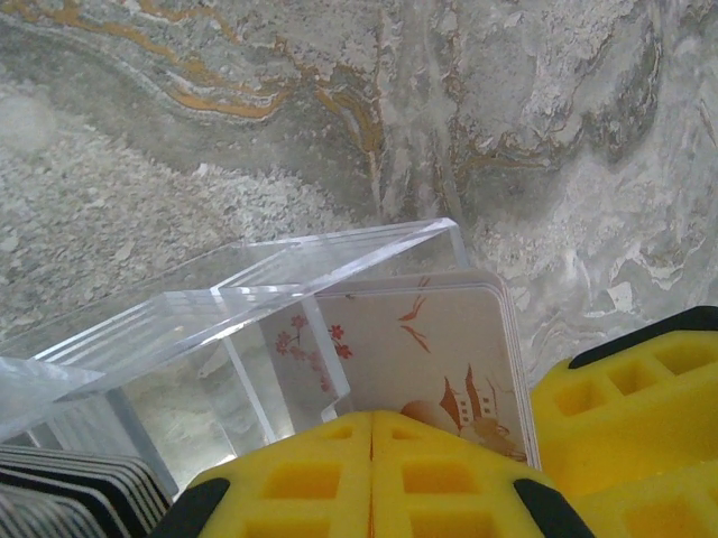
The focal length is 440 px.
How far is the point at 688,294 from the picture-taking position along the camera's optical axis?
1.149 feet

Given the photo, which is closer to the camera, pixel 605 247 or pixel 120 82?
pixel 120 82

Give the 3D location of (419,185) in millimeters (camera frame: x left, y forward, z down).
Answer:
(-21, 169, -32)

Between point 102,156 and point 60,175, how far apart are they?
0.41 inches

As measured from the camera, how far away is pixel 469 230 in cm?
18.8

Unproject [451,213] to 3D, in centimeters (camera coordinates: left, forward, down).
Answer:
(-3.6, 18.1, -2.3)

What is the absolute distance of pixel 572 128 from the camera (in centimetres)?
23.1

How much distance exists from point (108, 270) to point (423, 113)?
0.394ft

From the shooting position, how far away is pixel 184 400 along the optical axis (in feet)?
0.40

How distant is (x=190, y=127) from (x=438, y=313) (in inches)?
3.38

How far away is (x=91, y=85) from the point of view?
0.10m

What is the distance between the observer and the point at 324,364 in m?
0.10

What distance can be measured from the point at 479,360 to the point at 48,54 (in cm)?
11.4

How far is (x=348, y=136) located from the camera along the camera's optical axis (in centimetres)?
14.8

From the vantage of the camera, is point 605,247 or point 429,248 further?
point 605,247

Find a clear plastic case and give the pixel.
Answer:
(281, 291)

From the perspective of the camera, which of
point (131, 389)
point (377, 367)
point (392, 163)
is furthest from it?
point (392, 163)

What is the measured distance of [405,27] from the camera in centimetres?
15.9
